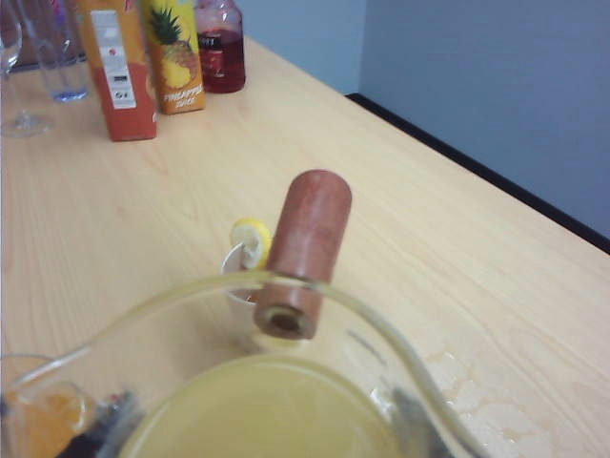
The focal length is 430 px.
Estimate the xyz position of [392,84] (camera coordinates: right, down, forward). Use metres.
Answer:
(0.428, -0.749, 2.276)

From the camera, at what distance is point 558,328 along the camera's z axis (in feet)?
1.375

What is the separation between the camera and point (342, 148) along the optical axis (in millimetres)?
673

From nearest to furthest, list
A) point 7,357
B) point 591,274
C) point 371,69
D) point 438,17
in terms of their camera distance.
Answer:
point 7,357
point 591,274
point 438,17
point 371,69

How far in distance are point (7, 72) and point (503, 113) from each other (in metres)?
1.666

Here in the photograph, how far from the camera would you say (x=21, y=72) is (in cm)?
85.2

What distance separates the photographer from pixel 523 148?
1.718 meters

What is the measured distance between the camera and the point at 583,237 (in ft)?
5.335

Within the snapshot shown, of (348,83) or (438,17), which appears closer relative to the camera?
(438,17)

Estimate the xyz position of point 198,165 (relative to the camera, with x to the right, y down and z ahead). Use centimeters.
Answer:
(-15.9, -8.8, 61.9)

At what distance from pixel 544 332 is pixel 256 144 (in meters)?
0.461

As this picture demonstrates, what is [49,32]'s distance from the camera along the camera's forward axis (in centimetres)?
70.0

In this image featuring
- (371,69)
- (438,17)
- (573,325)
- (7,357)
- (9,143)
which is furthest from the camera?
(371,69)

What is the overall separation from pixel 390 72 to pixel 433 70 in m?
0.309

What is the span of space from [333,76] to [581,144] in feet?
4.319

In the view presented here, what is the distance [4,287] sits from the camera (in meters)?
0.429

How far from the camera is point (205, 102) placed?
78.0 centimetres

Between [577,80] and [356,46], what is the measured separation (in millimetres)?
1212

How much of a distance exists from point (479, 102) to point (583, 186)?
21.01 inches

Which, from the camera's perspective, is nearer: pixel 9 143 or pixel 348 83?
pixel 9 143

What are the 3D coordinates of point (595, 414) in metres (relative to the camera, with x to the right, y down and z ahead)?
(0.232, 0.152, 0.352)

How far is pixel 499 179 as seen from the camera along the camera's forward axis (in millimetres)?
1878

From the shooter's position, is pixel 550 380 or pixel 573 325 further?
pixel 573 325
